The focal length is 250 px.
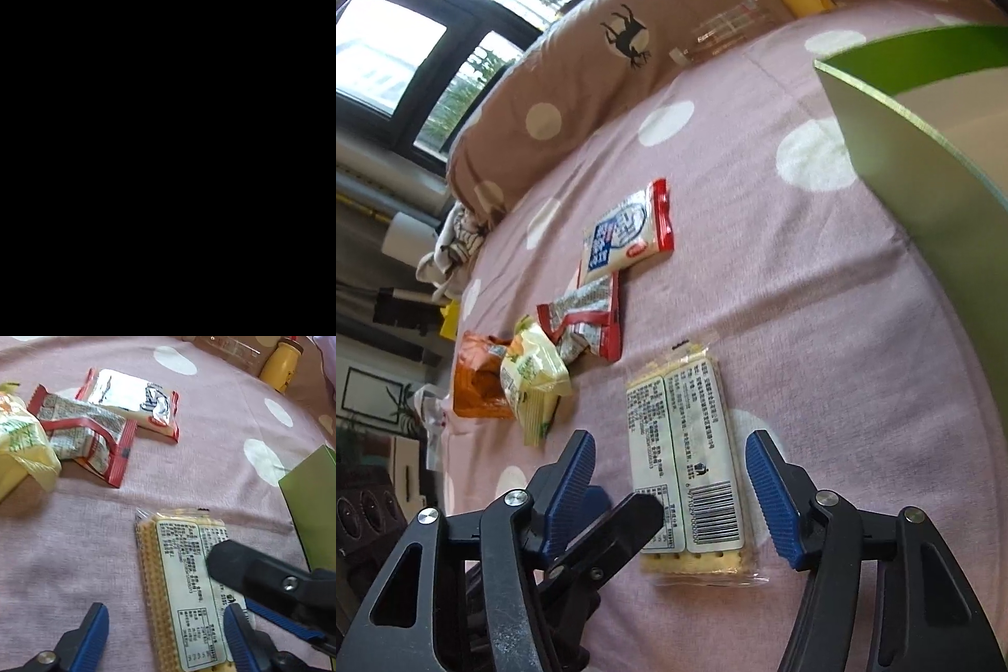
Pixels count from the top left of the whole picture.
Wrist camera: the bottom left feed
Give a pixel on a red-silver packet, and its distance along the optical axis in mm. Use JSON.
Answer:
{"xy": [87, 436], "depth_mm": 153}

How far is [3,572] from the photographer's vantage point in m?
0.105

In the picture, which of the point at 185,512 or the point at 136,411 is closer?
the point at 185,512

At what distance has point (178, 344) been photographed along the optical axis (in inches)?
14.40

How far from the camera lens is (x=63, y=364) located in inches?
8.39

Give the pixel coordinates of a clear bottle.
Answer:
(224, 346)

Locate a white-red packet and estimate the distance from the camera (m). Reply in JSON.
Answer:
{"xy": [136, 399], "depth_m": 0.208}

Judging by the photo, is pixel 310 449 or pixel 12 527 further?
pixel 310 449

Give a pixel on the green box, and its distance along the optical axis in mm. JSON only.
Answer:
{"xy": [335, 506], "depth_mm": 197}

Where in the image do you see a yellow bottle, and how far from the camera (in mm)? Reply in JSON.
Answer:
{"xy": [280, 363], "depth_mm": 473}

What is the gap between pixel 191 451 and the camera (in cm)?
22.1

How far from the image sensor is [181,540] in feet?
0.473

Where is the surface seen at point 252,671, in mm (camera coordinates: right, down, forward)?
(28, 53, 65)

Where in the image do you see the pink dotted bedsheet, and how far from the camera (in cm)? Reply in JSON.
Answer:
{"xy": [3, 589], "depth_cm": 10.1}

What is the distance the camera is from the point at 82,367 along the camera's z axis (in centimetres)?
22.3

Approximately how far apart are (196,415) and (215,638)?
0.711 ft

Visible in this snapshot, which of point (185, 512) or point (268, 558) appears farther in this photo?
point (185, 512)

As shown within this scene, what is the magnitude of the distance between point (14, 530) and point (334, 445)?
27.21 inches

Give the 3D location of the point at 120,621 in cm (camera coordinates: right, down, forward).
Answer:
(-2.5, 6.0, 11.9)

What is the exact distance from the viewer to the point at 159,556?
13.5 centimetres

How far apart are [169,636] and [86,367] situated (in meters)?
0.252

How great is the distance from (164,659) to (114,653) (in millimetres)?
26

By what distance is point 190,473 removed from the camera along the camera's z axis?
205 mm
